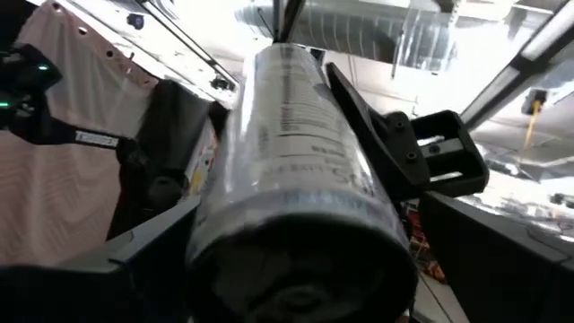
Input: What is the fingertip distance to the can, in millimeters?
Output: 42 mm
